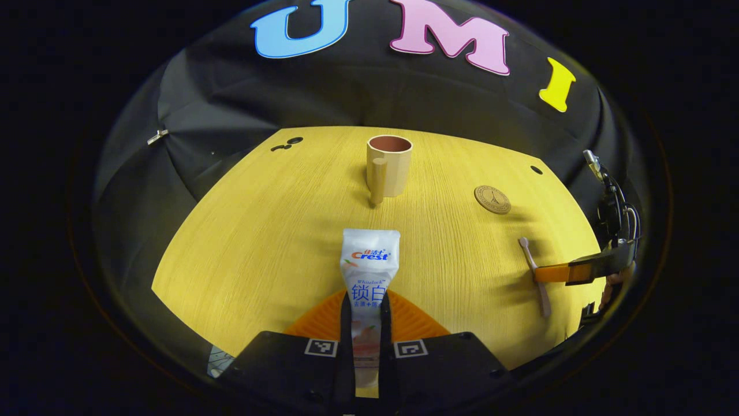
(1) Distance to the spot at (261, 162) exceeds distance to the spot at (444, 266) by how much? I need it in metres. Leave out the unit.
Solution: 0.193
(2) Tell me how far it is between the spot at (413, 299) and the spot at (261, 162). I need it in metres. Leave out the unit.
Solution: 0.509
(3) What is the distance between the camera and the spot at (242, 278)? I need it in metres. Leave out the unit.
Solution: 0.217
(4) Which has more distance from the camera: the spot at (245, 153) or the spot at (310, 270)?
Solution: spot at (245, 153)
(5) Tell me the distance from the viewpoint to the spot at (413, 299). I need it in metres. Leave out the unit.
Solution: 0.211
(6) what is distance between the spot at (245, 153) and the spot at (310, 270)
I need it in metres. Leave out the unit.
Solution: 0.663
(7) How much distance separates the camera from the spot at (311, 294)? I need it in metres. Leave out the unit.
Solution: 0.212
